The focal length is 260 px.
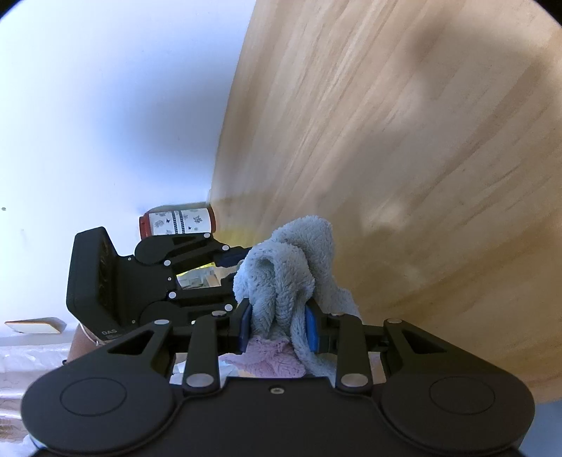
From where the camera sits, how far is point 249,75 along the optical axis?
277mm

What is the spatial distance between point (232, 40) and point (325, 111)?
238 mm

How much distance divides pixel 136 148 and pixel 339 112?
395 mm

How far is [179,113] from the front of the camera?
0.379 m

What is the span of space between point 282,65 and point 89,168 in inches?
16.01

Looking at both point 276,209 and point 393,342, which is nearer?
point 393,342

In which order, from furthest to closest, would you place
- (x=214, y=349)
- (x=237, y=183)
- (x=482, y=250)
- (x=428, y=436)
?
1. (x=237, y=183)
2. (x=482, y=250)
3. (x=214, y=349)
4. (x=428, y=436)

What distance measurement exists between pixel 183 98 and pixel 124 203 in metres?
0.293

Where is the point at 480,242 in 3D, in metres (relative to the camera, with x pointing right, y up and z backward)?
(0.098, 0.000, -0.096)

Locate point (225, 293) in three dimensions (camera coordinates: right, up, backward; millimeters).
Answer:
(-41, -43, -213)

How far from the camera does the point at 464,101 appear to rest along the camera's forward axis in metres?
0.078

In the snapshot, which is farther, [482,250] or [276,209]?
[276,209]

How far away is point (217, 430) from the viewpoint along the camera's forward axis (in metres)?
0.040

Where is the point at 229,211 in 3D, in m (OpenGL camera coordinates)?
(-0.084, 0.057, -0.476)

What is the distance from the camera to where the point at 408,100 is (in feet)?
0.355

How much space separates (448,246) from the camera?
0.114m

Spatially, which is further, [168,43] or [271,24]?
[168,43]

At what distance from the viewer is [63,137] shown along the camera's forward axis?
0.998 ft

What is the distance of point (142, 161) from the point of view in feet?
1.448

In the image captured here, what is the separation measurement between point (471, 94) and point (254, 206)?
0.981 feet

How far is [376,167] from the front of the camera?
146 millimetres

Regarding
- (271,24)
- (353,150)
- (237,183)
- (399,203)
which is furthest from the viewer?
(237,183)

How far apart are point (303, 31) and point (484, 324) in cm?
24.2
